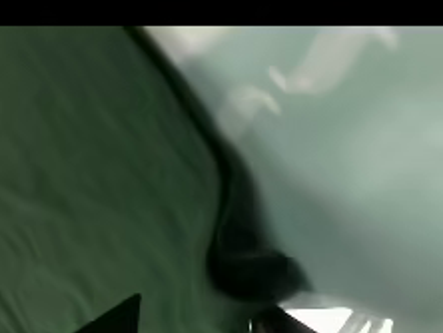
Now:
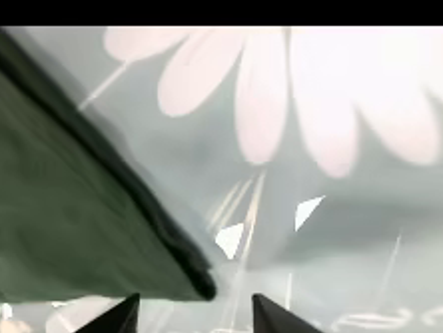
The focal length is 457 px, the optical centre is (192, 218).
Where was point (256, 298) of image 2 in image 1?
on the gripper
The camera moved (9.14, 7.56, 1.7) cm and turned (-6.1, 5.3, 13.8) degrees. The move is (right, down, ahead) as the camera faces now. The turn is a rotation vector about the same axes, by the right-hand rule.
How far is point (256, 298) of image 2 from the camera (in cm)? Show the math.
Match in image 1: it moves with the camera, so can't triangulate
Depth: about 19.1 cm
